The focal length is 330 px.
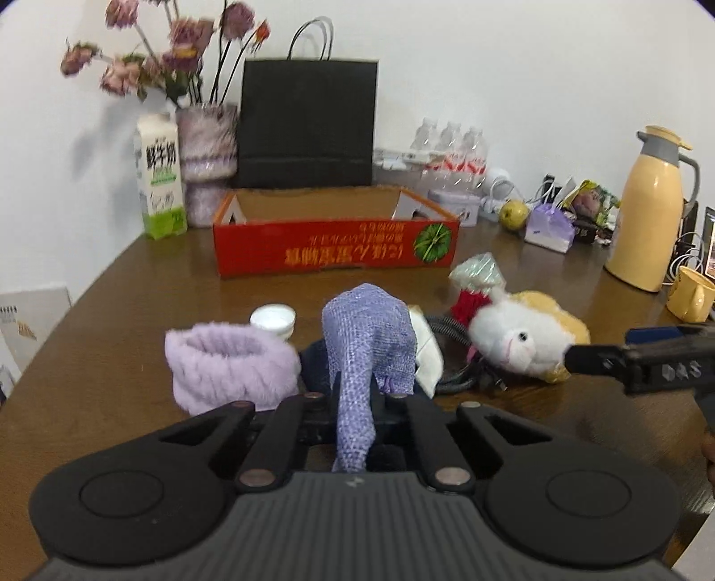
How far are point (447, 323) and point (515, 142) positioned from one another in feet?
2.37

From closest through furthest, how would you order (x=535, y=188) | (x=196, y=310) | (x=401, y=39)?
1. (x=196, y=310)
2. (x=401, y=39)
3. (x=535, y=188)

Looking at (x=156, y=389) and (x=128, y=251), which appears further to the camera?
(x=128, y=251)

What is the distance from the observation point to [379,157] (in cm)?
61.8

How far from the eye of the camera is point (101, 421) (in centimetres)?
18.5

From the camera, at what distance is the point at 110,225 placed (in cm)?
63.6

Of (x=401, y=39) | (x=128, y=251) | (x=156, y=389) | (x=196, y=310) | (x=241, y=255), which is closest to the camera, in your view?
(x=156, y=389)

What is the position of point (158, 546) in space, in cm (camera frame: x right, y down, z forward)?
(-3.1, 3.9, 3.4)

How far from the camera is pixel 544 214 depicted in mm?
583

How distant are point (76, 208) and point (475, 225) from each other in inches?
38.02

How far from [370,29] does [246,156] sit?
0.41 meters

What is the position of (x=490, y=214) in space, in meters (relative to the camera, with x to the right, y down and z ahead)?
(0.336, -0.208, 0.763)

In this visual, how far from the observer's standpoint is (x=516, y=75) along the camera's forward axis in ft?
2.16

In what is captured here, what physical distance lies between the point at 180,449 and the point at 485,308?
220 millimetres

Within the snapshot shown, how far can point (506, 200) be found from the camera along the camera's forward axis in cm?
75.8

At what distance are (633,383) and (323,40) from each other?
2.530 ft

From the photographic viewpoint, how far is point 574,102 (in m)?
0.71

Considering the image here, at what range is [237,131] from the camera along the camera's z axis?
1.750 feet

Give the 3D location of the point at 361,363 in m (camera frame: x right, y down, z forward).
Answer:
(0.002, 0.022, 0.112)

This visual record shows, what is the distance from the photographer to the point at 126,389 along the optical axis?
0.22 metres

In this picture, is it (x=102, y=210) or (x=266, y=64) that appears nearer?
(x=266, y=64)

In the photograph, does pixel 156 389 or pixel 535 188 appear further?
pixel 535 188

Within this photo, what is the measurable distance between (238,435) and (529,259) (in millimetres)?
580
